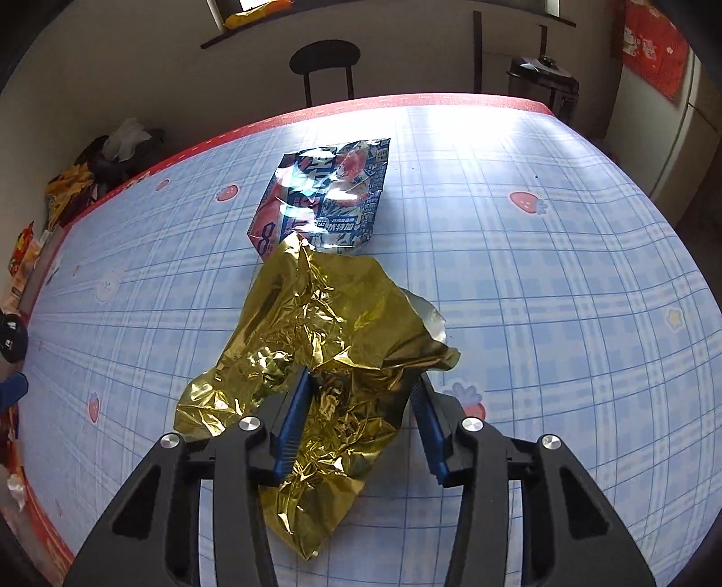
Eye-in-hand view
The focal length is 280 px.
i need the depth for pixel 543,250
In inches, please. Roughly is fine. The camera is 6 inches from pixel 543,250.
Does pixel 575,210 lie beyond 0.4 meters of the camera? No.
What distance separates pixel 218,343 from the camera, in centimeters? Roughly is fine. 16 centimeters or so.
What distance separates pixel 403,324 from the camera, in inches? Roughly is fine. Estimated at 4 inches.
